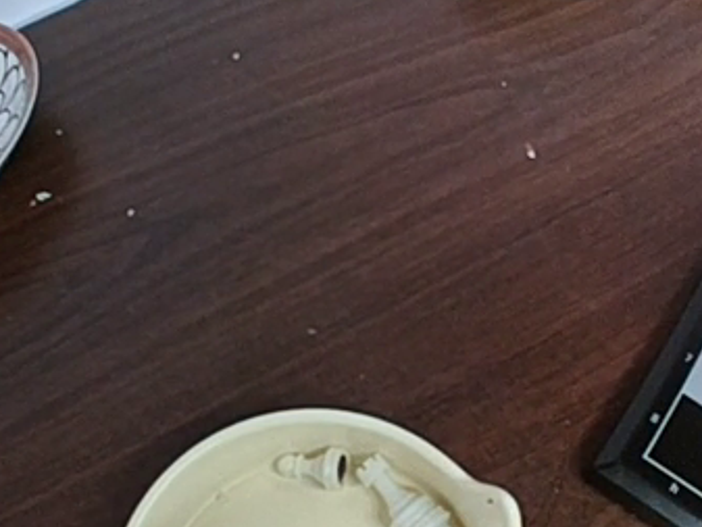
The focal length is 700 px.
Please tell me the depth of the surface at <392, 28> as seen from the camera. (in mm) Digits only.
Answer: 406
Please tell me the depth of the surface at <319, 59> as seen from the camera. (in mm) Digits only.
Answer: 392
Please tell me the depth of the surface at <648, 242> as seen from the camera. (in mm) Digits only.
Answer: 308
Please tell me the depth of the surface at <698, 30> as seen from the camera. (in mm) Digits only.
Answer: 402
